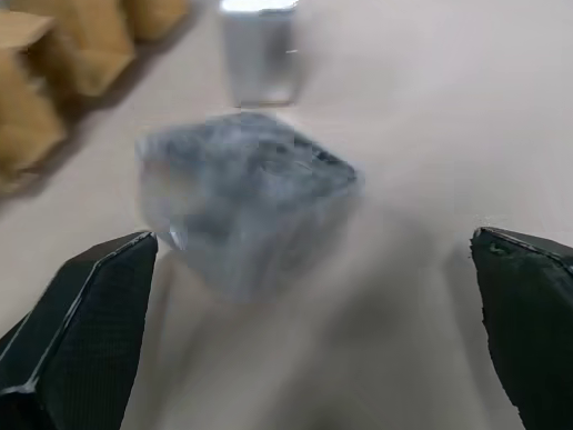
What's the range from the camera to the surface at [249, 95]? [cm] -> 15.1
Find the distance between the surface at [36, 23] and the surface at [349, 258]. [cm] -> 11.3
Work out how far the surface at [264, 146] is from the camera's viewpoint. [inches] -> 3.9
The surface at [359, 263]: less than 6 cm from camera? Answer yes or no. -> no
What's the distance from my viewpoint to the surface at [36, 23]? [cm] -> 12.6
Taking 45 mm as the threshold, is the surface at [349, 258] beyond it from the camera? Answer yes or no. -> yes
